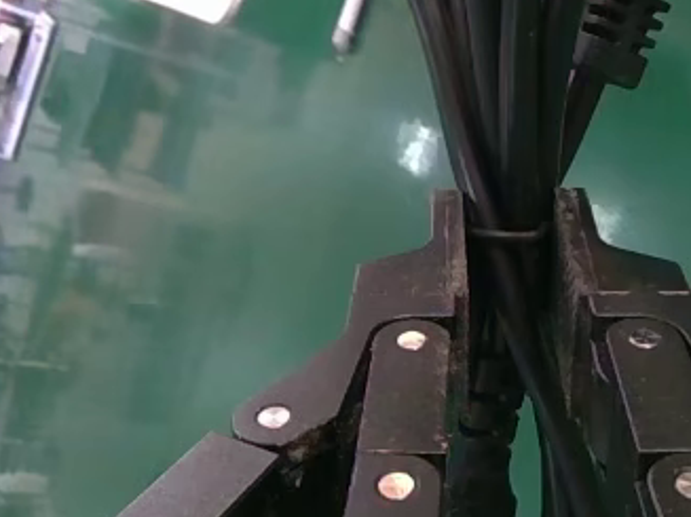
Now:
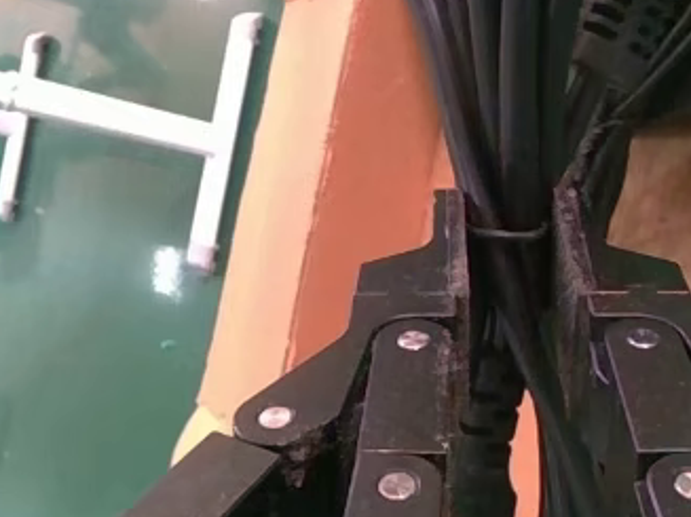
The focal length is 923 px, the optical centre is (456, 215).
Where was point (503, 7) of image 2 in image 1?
moved
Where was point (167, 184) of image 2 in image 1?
hidden
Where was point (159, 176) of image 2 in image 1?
hidden
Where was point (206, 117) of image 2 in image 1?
out of view
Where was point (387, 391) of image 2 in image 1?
on the gripper
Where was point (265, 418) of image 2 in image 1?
on the gripper
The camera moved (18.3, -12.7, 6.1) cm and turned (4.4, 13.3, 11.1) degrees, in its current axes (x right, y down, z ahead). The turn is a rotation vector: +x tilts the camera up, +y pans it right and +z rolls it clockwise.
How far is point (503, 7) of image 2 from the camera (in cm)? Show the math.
Match in image 1: it moved, so can't triangulate
Estimated depth ≈ 14.2 cm
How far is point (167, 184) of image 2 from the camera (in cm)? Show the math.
Match in image 1: hidden, so can't triangulate
Estimated depth ≈ 196.9 cm
